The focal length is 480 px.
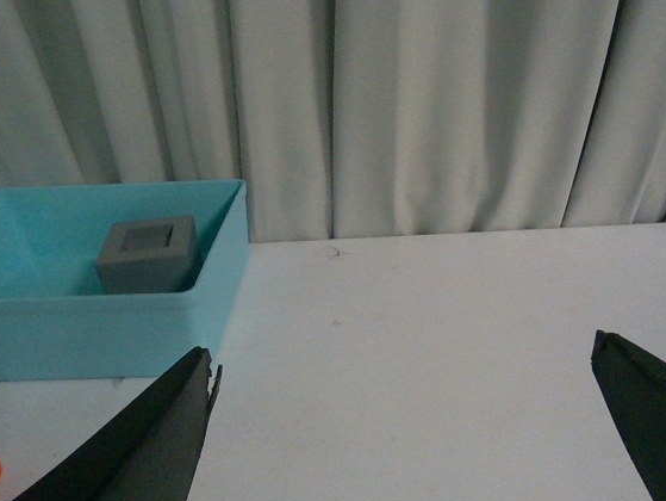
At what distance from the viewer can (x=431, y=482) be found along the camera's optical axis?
0.363 m

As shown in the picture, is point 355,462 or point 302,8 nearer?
point 355,462

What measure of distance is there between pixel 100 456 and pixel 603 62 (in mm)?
618

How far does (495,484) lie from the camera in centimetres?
35.9

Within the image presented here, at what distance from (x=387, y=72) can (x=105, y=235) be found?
42.2 cm

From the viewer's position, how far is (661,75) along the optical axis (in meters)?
0.533

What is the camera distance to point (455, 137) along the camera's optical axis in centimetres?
58.8

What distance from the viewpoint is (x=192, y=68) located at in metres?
0.524

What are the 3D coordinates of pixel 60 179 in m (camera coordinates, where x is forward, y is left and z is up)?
(0.607, 0.347, 0.090)

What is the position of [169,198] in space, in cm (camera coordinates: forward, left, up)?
(60.8, 20.7, 6.6)

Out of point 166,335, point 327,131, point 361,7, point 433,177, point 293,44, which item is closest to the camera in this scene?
point 166,335

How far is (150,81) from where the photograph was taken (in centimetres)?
55.7

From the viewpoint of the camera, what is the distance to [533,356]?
0.472 meters

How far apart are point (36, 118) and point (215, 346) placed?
0.348 metres

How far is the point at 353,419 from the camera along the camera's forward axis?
416 millimetres

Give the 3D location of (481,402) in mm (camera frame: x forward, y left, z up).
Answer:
(425, -135, -137)

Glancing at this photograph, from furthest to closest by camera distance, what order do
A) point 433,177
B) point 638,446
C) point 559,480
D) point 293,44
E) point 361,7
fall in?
point 433,177, point 293,44, point 361,7, point 559,480, point 638,446

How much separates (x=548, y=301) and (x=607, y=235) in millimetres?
198

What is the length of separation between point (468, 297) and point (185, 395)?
0.506m

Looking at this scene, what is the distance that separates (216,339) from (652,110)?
0.573m

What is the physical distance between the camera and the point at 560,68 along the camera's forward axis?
530 mm

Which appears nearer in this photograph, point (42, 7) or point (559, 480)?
point (559, 480)

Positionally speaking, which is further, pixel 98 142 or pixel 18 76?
pixel 98 142
